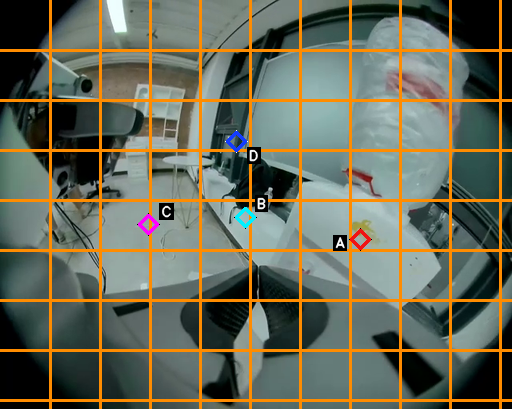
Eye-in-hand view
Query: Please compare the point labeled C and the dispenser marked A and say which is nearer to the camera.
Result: The dispenser marked A
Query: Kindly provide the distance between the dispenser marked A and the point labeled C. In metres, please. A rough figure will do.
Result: 1.67 meters
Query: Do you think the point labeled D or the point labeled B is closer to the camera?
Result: The point labeled B
